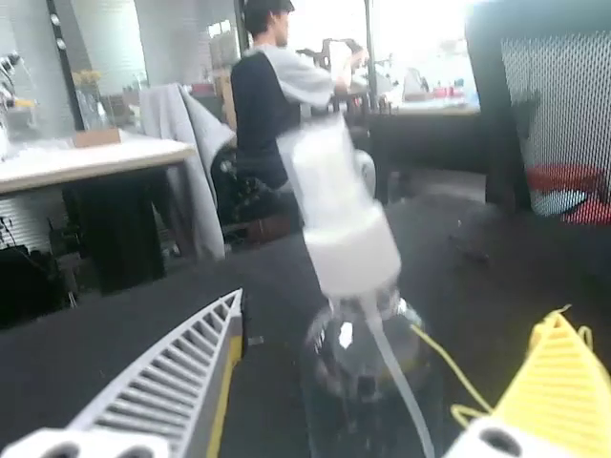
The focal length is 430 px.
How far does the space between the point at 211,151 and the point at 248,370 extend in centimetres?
169.7

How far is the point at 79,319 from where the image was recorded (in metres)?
0.372

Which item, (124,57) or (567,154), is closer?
(567,154)

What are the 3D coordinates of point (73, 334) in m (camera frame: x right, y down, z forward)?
(-0.175, 0.088, 0.347)

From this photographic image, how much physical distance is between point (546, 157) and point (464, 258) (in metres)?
0.157

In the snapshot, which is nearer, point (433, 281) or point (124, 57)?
point (433, 281)

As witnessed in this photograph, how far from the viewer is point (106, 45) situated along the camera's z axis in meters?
2.101

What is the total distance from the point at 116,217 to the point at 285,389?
134.5 cm

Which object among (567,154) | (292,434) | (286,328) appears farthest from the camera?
(567,154)

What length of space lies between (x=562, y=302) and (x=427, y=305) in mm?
99

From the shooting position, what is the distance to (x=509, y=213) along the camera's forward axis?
0.529 meters

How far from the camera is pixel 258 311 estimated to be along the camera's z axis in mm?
357

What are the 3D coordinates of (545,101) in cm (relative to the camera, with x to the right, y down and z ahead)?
(25.7, -12.5, 44.6)

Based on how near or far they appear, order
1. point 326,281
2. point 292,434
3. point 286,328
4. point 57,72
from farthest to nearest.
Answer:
1. point 57,72
2. point 286,328
3. point 292,434
4. point 326,281

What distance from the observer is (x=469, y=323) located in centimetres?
31.0

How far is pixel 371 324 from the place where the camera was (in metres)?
0.108

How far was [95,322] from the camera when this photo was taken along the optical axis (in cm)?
36.2

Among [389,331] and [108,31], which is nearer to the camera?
[389,331]

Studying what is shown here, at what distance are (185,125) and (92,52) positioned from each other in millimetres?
655

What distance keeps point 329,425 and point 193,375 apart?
0.146ft

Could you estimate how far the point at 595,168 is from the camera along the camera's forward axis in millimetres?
432

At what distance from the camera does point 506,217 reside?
1.703ft

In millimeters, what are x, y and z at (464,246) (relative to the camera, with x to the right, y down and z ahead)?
(174, 24, 446)
